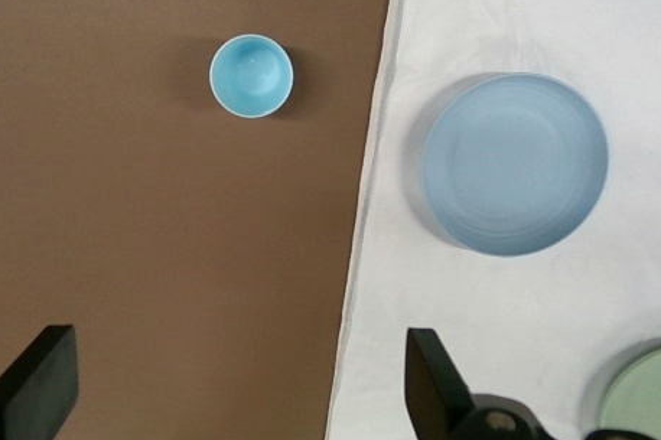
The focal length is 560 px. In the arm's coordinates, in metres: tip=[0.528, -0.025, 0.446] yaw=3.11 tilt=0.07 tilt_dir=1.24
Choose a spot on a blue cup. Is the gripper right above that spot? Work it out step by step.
Blue cup: pixel (250, 69)
Where the gripper would land: (275, 142)
Error right in the image: about -0.023 m
Error up in the image: about 0.078 m
Image right, in the arm's axes = (cos(yaw), sin(yaw)) = (cos(3.11), sin(3.11)) = (-1.000, 0.032)
Image up, in the arm's axes = (-sin(yaw), cos(yaw)) = (-0.032, -1.000)
Move = error right * image right + error up * image up = -0.023 * (-1.000, 0.032) + 0.078 * (-0.032, -1.000) = (0.021, -0.079) m
Target = tip + move = (0.528, -0.025) + (0.021, -0.079) = (0.549, -0.104) m
Distance to move = sqrt(0.021^2 + (-0.079)^2) = 0.082 m
Lined up (within 0.02 m)? 0.082 >= 0.02, so no
